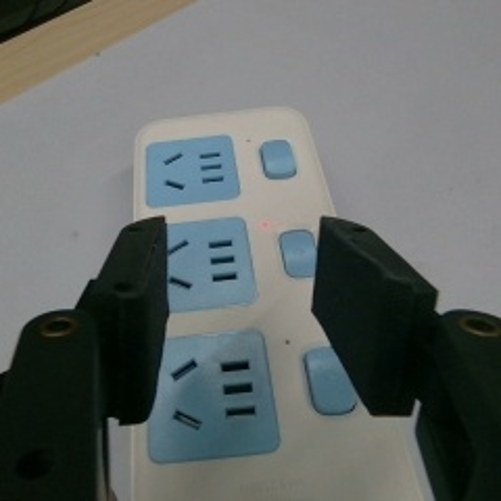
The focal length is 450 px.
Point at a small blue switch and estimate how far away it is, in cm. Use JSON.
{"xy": [332, 391], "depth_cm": 12.0}
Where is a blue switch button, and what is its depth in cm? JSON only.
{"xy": [295, 241], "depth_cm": 14.9}
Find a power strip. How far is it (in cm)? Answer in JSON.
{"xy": [261, 433], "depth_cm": 11.7}
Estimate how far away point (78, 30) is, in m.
0.32
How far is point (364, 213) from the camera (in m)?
0.19
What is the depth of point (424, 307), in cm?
7.5
